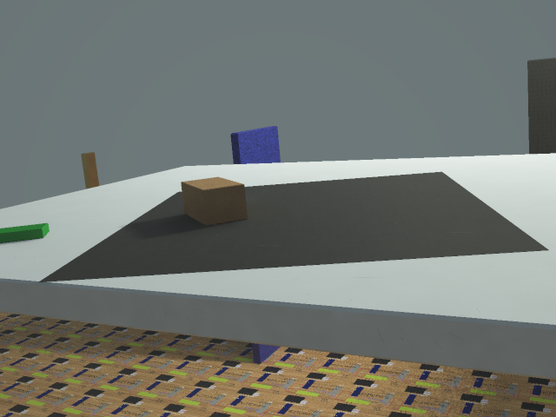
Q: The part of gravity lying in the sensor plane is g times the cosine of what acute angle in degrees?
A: about 10°
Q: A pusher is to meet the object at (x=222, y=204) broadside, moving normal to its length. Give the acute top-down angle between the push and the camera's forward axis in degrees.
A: about 68°
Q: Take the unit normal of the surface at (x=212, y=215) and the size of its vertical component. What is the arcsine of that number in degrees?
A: about 0°
